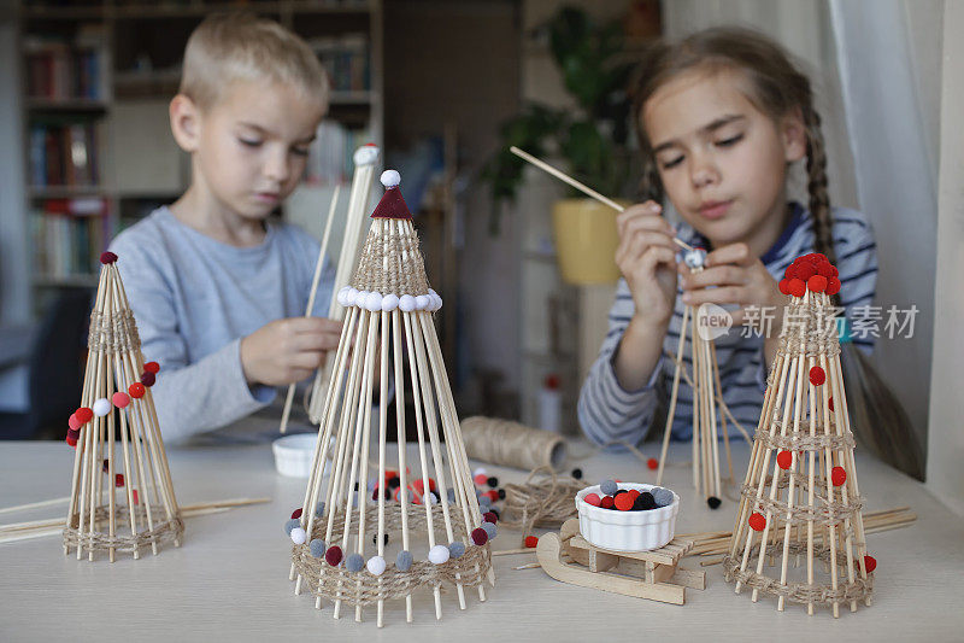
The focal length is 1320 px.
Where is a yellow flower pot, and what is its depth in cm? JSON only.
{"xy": [586, 241], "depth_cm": 253.8}
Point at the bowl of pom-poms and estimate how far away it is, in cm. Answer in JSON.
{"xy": [627, 515], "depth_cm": 97.9}
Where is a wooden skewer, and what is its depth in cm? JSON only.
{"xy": [312, 296], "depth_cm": 126.1}
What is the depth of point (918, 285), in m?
1.420
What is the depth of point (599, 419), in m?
1.386
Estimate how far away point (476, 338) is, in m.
3.648
